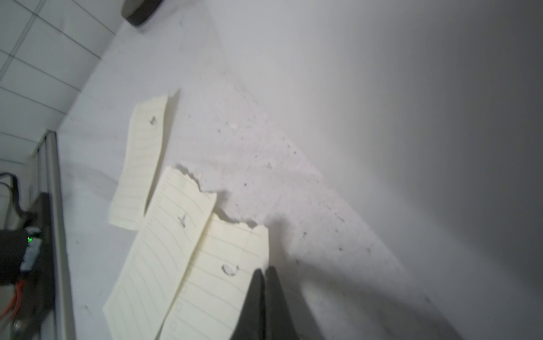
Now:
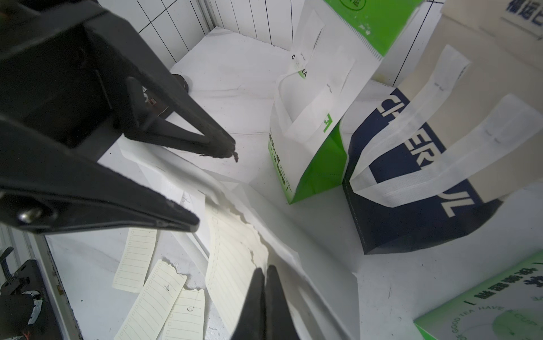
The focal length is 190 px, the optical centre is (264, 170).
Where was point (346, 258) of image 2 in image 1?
out of view
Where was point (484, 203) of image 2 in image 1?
out of view
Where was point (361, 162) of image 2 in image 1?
out of view
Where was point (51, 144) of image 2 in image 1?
moved
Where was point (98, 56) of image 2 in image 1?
moved
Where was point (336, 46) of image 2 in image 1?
out of view
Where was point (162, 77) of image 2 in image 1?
moved
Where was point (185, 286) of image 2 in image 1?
[216, 217]
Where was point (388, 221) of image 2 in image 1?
out of view
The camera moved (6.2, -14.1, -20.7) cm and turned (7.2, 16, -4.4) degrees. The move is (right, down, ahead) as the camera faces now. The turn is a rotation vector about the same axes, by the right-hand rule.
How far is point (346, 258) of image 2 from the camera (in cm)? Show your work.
Same point in image 1: out of view, so can't triangulate
Depth by eye ≈ 28.9 cm
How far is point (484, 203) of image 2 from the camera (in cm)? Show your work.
Same point in image 1: out of view, so can't triangulate
Depth by eye ≈ 13.3 cm
